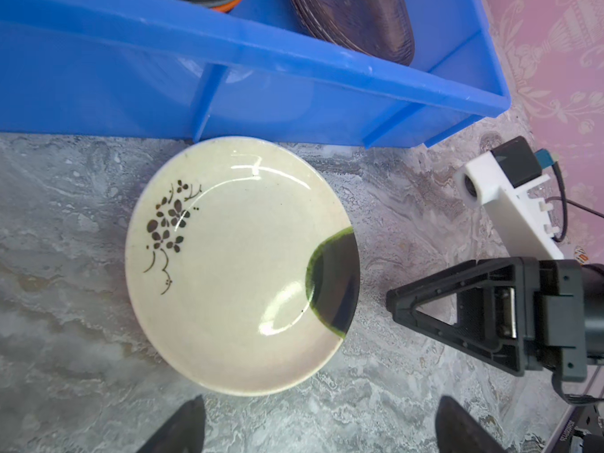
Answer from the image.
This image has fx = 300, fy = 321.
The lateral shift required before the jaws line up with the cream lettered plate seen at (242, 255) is 5 centimetres to the left.
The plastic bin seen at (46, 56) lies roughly 15 centimetres from the fingertips.
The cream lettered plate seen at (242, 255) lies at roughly 20 centimetres from the camera.
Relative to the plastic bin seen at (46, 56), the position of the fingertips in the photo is lower.
